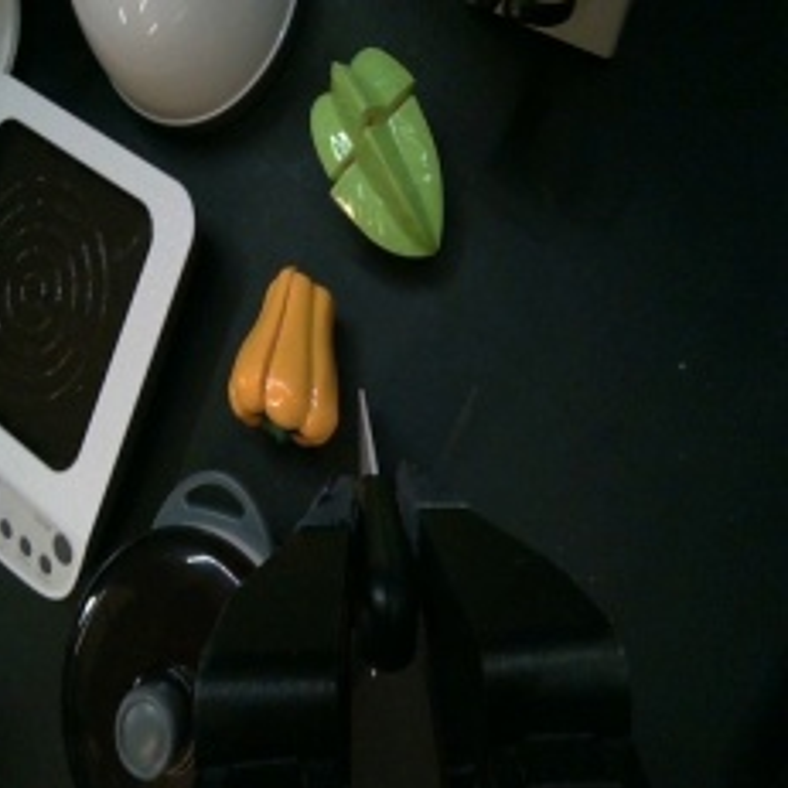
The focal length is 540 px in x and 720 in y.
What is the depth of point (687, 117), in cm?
23.3
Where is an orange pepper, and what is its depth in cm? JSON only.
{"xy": [291, 356], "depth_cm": 23.1}
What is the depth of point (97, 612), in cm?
22.6
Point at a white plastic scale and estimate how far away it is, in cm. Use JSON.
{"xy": [52, 260], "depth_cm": 27.3}
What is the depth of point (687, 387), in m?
0.227
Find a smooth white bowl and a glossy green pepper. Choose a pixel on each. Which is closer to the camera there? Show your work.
Smooth white bowl: pixel (182, 42), depth ~ 25.2 cm
Glossy green pepper: pixel (383, 155), depth ~ 22.5 cm
Depths: 22.5 < 25.2
Closer: glossy green pepper
